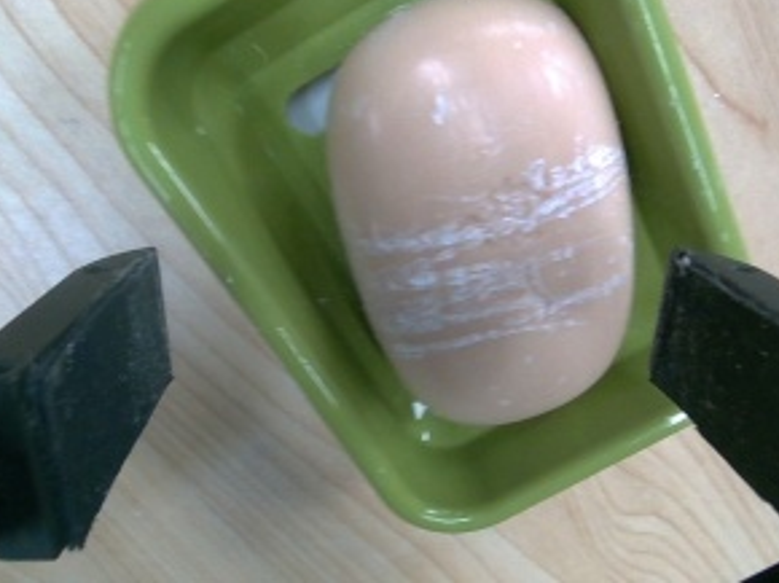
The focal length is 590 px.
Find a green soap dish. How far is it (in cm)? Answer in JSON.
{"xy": [186, 81], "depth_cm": 11.6}
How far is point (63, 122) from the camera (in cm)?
13.0
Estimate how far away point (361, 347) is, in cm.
14.3
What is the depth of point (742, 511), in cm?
19.4
